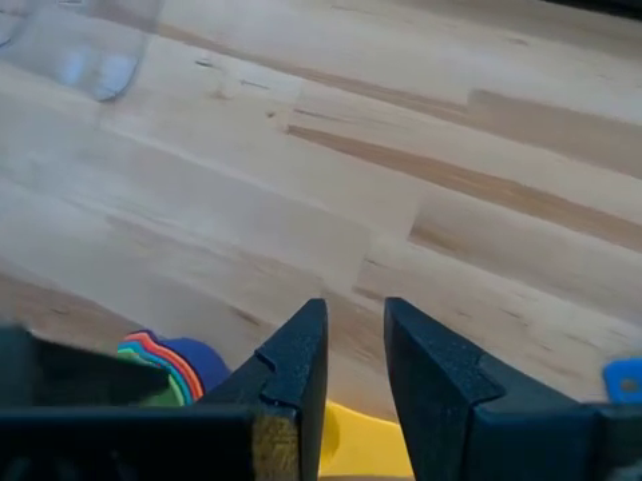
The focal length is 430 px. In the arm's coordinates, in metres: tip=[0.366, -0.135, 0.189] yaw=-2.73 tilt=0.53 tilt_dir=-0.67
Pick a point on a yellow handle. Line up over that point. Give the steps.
Yellow handle: at (365, 452)
Where the gripper would land: (411, 296)
Offset right in the picture ≈ -0.029 m
Offset up in the picture ≈ -0.100 m
Picture right, in the arm's axes = (cos(yaw), sin(yaw)) = (cos(-2.73), sin(-2.73)) = (-0.916, -0.400)
Picture up, in the arm's axes = (-sin(yaw), cos(yaw)) = (0.400, -0.916)
Move = offset right × picture right + offset up × picture up = -0.029 × (-0.916, -0.400) + (-0.100) × (0.400, -0.916) = (-0.013, 0.103) m
Goal = tip + move = (0.366, -0.135) + (-0.013, 0.103) = (0.353, -0.032) m
Distance to move = √((-0.013)² + 0.103²) = 0.104 m
Lined up already (within 0.02 m)? 0.104 ≥ 0.02, so no
